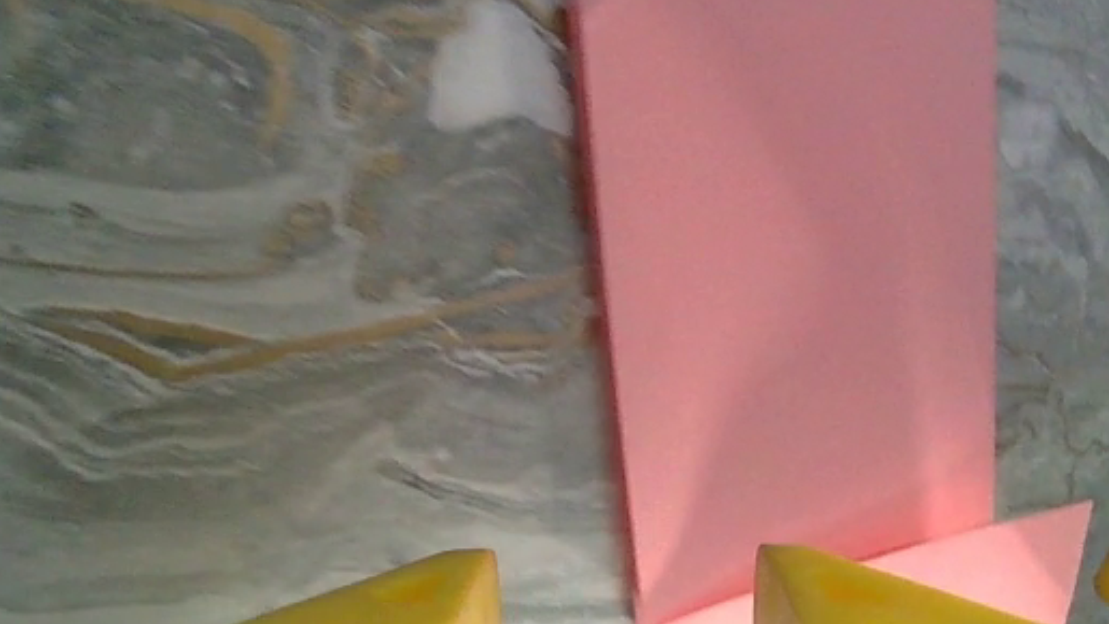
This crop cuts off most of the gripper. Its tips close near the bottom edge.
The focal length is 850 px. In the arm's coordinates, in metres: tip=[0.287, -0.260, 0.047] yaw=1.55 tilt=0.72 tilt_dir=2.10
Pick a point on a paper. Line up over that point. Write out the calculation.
Paper: at (789, 136)
Going straight down, the gripper lands at: (484, 507)
Gap right in the image ≈ 0.059 m
Gap up in the image ≈ 0.053 m
Image right, in the arm's axes = (cos(yaw), sin(yaw)) = (cos(1.55), sin(1.55)) = (0.021, 1.000)
Image up, in the arm's axes = (-sin(yaw), cos(yaw)) = (-1.000, 0.021)
Move = gap right · image right + gap up · image up = 0.059 · (0.021, 1.000) + 0.053 · (-1.000, 0.021) = (-0.052, 0.060) m
Target = tip + move = (0.287, -0.260) + (-0.052, 0.060) = (0.235, -0.200) m
Distance to move = √((-0.052)² + 0.060²) = 0.079 m
Lined up before the move (within 0.02 m)? 0.079 ≥ 0.02, so no
